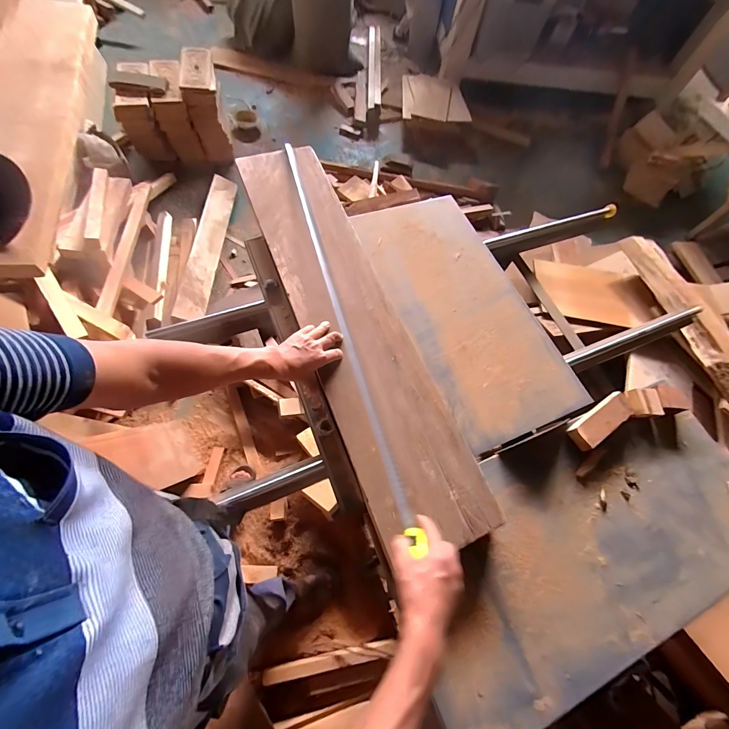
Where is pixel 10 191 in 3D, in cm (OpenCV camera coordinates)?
(-68.3, -33.4, 64.2)

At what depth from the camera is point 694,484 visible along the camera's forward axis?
2.380 feet

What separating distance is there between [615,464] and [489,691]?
496 mm

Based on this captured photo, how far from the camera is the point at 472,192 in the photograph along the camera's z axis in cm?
191.9

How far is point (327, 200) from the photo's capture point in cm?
88.5

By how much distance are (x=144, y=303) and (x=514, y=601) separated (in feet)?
4.89

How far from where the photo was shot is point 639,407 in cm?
74.8

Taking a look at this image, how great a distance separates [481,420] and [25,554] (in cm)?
70.5

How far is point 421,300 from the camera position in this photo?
2.712 ft

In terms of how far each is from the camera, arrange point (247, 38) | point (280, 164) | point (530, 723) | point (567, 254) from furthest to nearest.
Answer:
point (247, 38) > point (567, 254) > point (280, 164) > point (530, 723)

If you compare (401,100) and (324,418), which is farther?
(401,100)

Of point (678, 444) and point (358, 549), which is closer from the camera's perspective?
point (678, 444)

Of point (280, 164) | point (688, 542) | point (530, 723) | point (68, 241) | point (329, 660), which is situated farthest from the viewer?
point (68, 241)

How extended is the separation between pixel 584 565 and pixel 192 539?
2.273ft

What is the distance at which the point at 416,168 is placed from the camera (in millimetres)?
1963

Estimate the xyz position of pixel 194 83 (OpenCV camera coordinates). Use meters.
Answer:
(-0.842, -1.392, 1.646)

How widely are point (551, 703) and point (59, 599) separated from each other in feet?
2.36

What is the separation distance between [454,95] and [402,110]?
36.0cm

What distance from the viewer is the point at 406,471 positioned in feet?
2.10

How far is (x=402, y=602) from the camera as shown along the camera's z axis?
410 millimetres

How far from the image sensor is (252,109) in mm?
2032

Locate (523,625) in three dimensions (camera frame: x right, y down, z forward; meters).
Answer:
(0.284, 0.466, 0.594)

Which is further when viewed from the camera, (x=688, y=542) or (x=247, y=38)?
(x=247, y=38)
